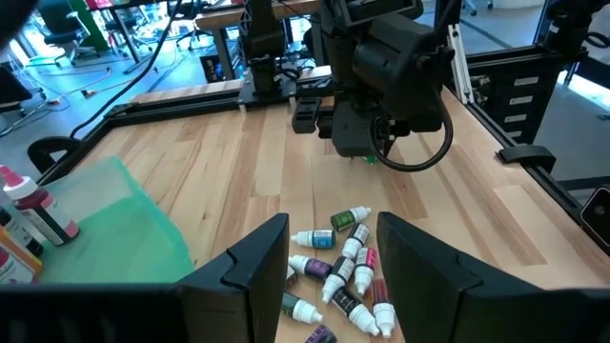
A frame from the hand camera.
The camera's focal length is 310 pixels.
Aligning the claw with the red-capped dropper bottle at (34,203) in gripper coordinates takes 34 centimeters left and 10 centimeters down.
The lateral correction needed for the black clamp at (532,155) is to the right.
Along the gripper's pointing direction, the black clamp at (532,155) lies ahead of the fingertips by 29 centimeters.
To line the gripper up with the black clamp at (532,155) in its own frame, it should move 28 centimeters right and 6 centimeters down.
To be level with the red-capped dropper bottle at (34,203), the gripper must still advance 23 centimeters.
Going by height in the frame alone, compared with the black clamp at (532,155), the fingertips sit lower.
